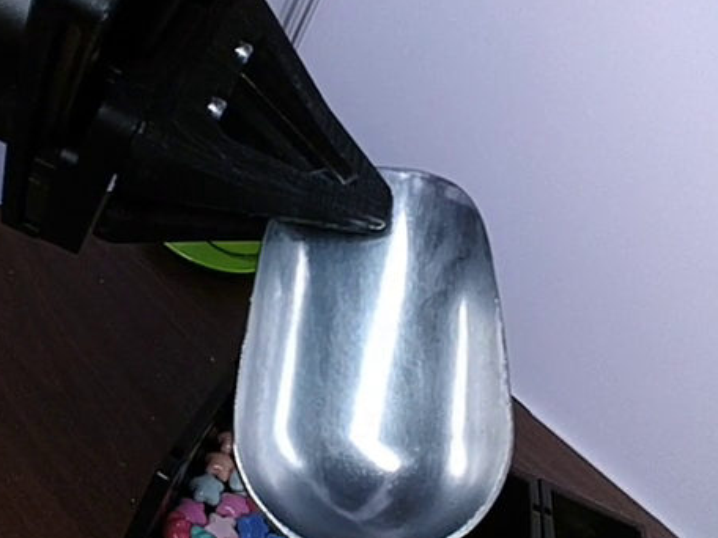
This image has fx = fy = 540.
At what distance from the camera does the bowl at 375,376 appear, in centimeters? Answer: 11.4cm.
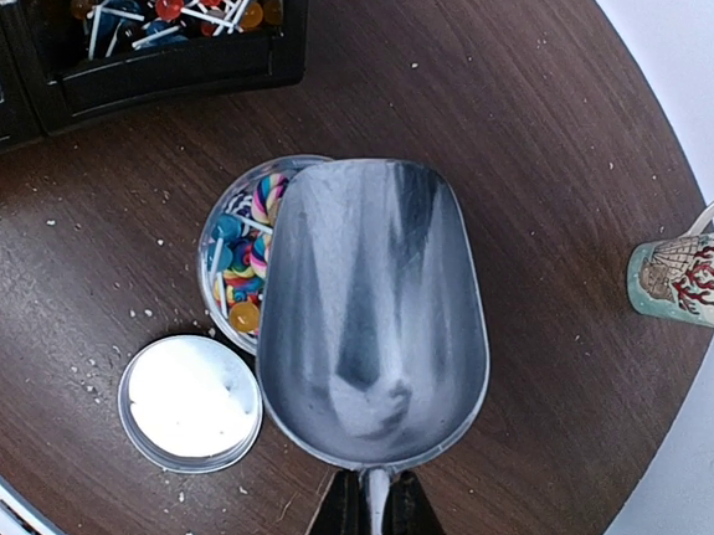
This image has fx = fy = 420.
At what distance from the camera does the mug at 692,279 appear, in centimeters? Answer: 28.4cm.
